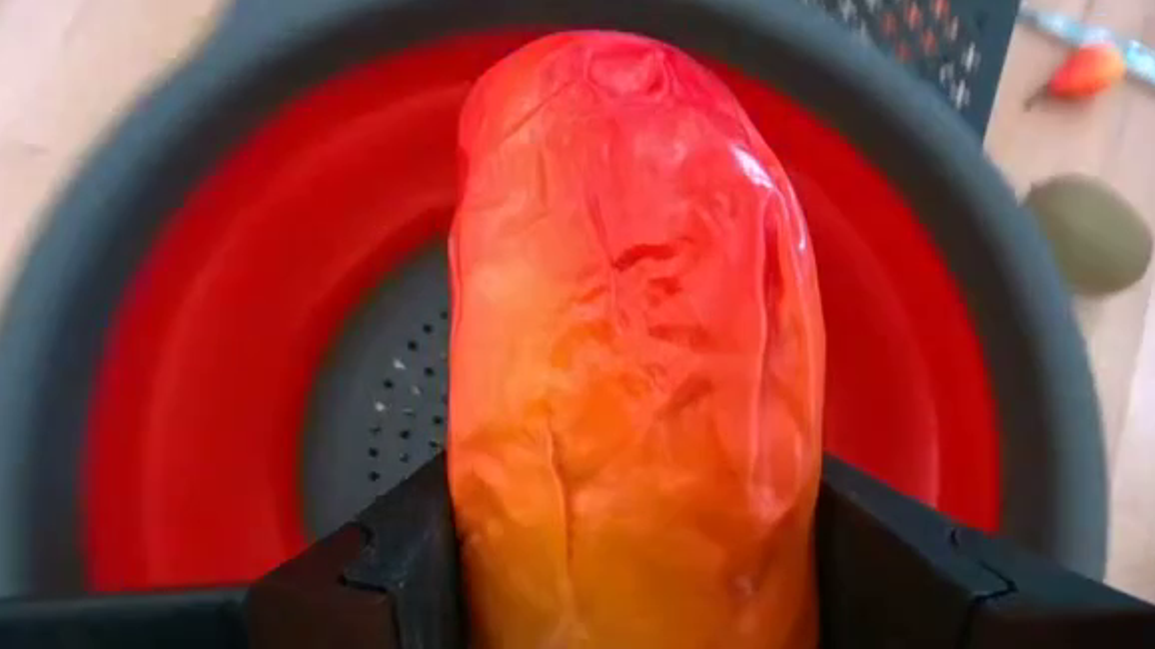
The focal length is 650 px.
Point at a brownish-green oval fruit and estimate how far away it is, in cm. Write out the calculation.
Position in the image: (1098, 234)
Endpoints: (1065, 175), (1124, 286)
Apparent size = √((1124 - 1065)² + (286 - 175)²) = 126 px
True size ≈ 6.9 cm
Distance from the camera = focal length · true size / apparent size = 650 · 6.9 / 126 = 35.6 cm
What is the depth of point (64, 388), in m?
0.11
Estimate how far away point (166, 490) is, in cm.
12.9
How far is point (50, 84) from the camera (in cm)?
33.6
